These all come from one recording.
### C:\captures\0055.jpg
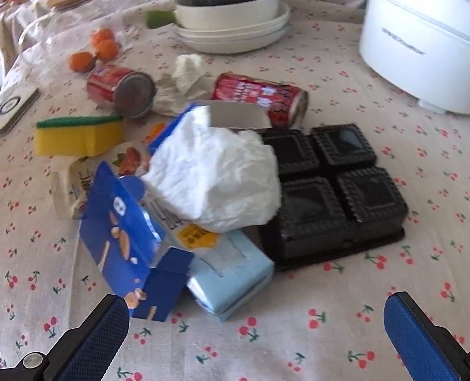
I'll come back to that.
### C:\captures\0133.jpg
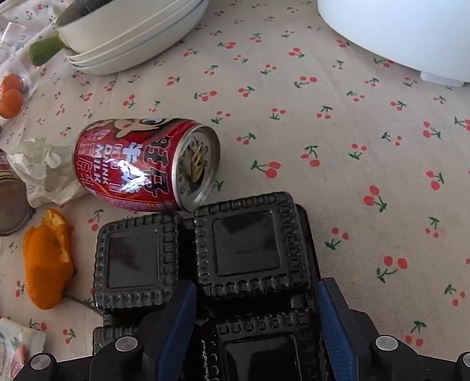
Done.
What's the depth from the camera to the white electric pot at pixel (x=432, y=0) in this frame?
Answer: approx. 12 centimetres
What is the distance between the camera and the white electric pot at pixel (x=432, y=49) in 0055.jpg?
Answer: approx. 25 centimetres
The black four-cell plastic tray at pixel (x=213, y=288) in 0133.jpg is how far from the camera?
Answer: approx. 11 centimetres
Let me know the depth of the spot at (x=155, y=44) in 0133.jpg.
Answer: approx. 24 centimetres
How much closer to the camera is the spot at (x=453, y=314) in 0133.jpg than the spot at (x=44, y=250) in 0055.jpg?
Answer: 11 centimetres
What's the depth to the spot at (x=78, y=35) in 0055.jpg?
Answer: approx. 37 centimetres
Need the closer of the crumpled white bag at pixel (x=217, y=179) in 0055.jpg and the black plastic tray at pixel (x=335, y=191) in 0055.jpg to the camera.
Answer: the crumpled white bag
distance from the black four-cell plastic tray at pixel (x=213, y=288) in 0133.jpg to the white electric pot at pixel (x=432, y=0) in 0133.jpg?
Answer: approx. 21 centimetres
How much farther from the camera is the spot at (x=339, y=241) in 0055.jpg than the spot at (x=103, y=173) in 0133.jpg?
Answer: 3 centimetres
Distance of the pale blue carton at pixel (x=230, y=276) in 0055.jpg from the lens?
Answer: approx. 15 centimetres
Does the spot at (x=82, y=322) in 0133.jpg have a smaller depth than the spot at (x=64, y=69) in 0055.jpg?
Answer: yes
